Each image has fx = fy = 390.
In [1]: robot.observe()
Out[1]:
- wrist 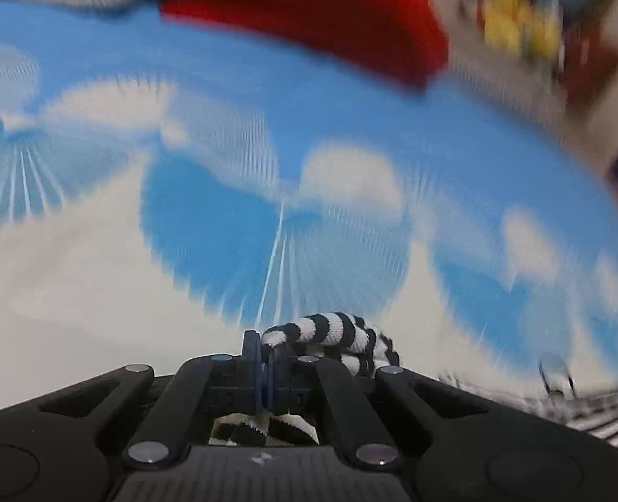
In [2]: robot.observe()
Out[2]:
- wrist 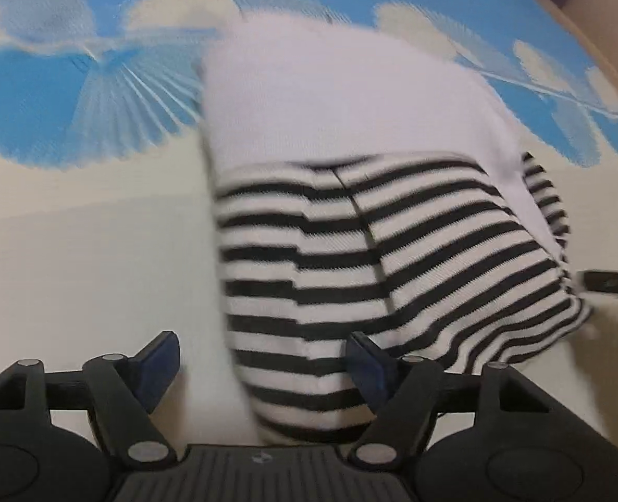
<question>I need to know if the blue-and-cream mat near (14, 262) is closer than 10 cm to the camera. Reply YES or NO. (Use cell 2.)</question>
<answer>NO</answer>
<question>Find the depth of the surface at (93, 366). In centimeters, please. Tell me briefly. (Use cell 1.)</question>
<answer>Approximately 20.8 cm.</answer>
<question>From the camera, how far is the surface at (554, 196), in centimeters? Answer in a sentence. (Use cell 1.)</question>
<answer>It's about 79.9 cm away.</answer>
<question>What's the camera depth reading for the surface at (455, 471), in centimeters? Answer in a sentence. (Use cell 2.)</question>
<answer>The camera is 5.5 cm from the surface at (455, 471).</answer>
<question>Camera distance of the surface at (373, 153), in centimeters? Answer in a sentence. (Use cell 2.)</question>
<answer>It's roughly 20.7 cm from the lens.</answer>
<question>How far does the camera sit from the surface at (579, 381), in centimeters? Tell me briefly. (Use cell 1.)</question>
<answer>About 39.8 cm.</answer>
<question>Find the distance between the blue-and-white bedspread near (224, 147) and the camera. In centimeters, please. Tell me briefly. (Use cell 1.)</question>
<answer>Close to 40.4 cm.</answer>
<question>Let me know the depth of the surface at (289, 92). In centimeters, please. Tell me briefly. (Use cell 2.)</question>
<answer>About 21.4 cm.</answer>
